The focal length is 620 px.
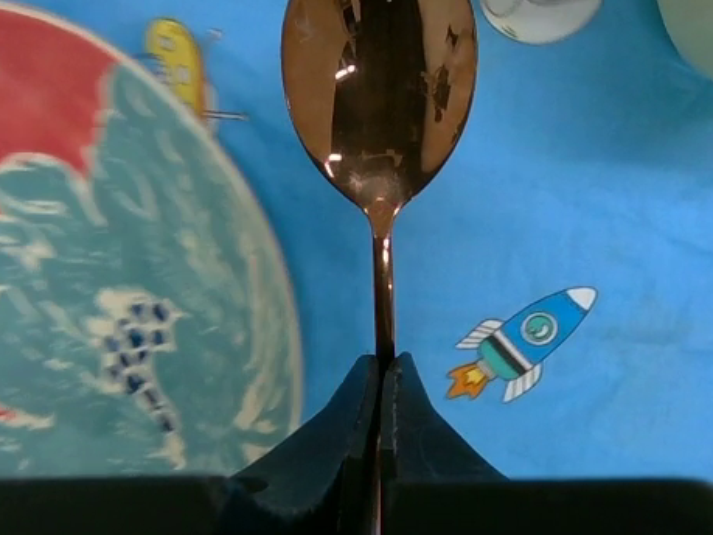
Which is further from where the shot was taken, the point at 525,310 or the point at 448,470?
the point at 525,310

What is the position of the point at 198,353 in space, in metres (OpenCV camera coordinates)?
(-0.052, 0.029, 0.206)

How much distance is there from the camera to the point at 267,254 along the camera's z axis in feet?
0.611

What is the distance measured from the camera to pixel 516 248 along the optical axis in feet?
0.635

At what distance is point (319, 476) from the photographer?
0.077m

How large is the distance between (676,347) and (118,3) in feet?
0.683

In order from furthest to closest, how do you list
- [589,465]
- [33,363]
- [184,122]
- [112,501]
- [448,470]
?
[33,363]
[589,465]
[184,122]
[448,470]
[112,501]

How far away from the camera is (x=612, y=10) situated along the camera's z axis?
0.175 meters

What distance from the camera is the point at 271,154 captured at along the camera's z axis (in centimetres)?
20.0

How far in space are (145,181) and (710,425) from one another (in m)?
0.200

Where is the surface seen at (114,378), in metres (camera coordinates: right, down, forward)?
(-0.083, 0.039, 0.218)

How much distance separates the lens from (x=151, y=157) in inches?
7.53

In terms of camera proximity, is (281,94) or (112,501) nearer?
(112,501)

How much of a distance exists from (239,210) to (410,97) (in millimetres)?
78

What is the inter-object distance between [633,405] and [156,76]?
18.9 cm

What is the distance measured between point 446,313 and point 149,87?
4.44 inches

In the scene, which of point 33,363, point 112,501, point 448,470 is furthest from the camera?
point 33,363

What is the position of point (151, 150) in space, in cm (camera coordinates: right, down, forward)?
(-6.1, -3.5, 19.0)

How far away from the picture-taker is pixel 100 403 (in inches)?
8.74

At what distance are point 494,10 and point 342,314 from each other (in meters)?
0.106

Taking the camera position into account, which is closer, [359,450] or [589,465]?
[359,450]

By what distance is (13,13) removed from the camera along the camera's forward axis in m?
0.185

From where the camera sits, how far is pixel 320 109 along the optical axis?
12.6 cm
